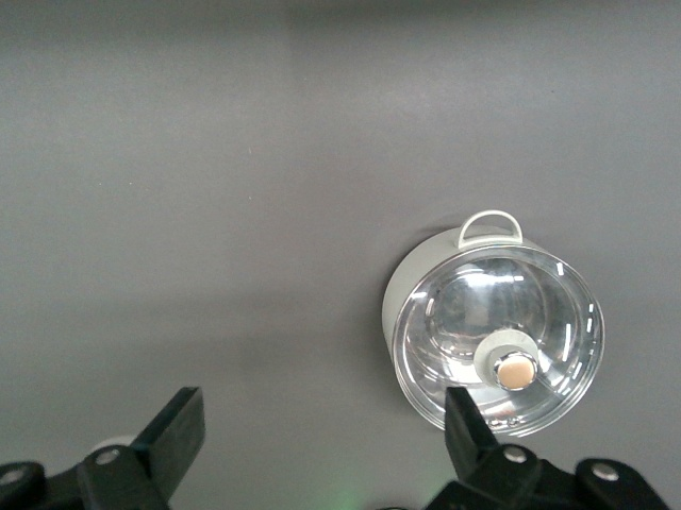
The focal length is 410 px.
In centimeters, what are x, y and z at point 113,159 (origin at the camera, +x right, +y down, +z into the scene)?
(-31.4, -13.2, 55.8)

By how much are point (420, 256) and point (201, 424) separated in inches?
15.60

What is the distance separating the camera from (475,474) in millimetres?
97

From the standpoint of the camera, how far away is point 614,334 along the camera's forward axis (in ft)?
1.988

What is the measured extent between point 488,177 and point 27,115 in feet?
2.058

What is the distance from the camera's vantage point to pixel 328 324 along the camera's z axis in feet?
1.993

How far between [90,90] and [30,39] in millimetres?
93

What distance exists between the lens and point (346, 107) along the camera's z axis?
21.26 inches

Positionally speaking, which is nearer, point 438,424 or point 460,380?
point 438,424

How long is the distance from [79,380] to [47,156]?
1.111 feet

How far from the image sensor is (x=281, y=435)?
0.650 metres

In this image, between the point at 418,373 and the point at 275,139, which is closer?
the point at 418,373

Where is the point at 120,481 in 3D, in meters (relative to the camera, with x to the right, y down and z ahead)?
(-0.051, 0.052, 0.093)

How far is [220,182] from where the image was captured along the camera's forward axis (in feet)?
1.848

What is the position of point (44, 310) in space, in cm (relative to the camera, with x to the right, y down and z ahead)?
(-44.6, 8.1, 60.8)

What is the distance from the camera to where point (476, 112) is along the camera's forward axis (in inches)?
21.23

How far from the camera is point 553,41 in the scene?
0.519 meters

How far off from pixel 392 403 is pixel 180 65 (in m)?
0.566

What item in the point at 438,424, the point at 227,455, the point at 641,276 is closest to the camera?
the point at 438,424

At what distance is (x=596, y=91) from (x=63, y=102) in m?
0.703

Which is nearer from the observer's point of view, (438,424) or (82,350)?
(438,424)

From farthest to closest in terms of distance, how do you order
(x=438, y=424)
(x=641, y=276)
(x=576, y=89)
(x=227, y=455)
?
(x=227, y=455) > (x=641, y=276) > (x=576, y=89) > (x=438, y=424)

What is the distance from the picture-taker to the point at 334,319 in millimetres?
605
